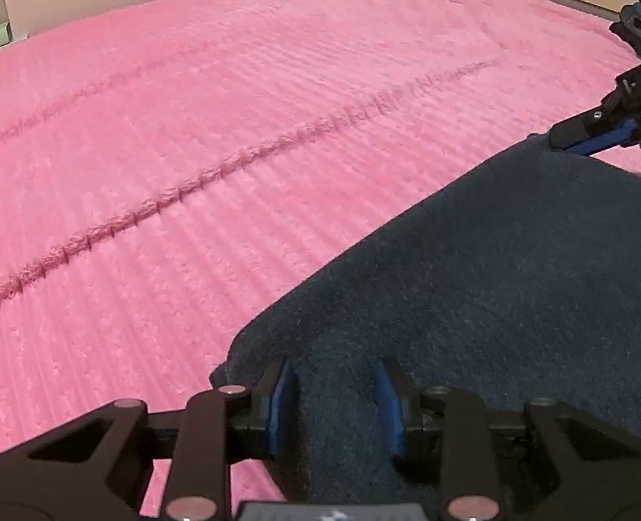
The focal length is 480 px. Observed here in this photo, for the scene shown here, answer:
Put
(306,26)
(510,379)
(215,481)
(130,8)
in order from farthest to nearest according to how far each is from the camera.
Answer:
(130,8)
(306,26)
(510,379)
(215,481)

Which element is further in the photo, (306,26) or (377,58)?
(306,26)

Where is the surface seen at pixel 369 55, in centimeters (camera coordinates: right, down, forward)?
(5.3, -22.8, 49.9)

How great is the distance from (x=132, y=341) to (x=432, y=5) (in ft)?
2.518

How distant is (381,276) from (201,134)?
24.4 centimetres

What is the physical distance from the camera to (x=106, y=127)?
15.43 inches

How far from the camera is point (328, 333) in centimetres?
15.8

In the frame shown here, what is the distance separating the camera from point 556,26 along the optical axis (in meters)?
0.664

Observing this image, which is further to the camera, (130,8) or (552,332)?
(130,8)

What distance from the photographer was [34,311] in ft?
0.736

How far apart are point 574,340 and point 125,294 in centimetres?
20.5

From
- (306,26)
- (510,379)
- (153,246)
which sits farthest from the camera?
(306,26)

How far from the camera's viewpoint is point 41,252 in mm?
258

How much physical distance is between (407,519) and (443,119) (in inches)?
14.02

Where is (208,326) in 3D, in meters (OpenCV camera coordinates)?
(-0.051, 0.030, 0.214)

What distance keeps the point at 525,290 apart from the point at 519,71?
40.2 cm

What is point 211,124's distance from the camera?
0.374 m

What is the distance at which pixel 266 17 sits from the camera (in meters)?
0.683

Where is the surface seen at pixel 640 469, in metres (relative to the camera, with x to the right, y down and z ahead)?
(0.051, 0.034, 0.059)

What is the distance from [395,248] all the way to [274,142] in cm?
19.1

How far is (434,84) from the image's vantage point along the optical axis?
1.408 feet

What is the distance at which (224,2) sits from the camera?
83.3 centimetres
